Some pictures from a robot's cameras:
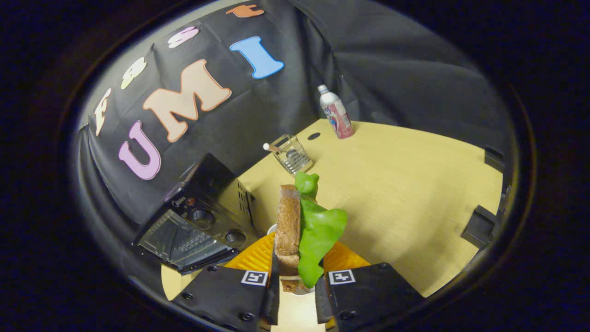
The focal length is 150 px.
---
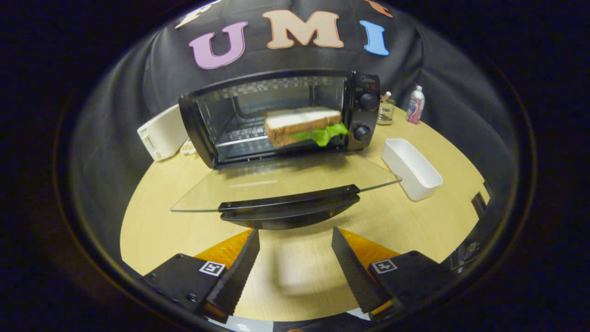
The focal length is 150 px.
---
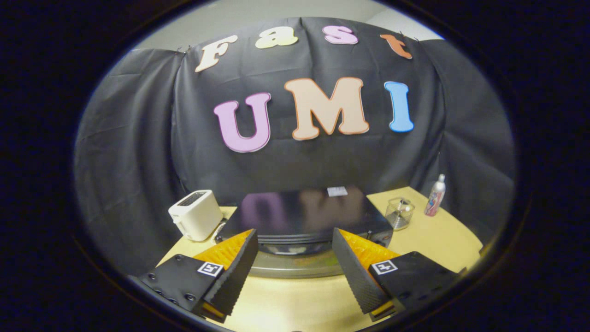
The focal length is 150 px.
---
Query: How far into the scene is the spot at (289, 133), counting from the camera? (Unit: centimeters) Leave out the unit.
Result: 64.3
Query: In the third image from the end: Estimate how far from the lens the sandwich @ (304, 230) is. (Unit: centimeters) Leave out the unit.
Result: 9.9
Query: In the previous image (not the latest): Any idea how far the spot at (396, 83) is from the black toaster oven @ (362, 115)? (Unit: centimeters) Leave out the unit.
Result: 76.2
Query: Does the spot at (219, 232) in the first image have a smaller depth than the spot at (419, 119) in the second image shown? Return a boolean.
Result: True
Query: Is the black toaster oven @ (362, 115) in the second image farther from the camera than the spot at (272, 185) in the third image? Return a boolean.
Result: False
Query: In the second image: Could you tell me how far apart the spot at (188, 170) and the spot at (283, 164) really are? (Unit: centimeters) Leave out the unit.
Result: 25.4
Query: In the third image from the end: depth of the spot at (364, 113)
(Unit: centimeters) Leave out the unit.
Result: 80.1
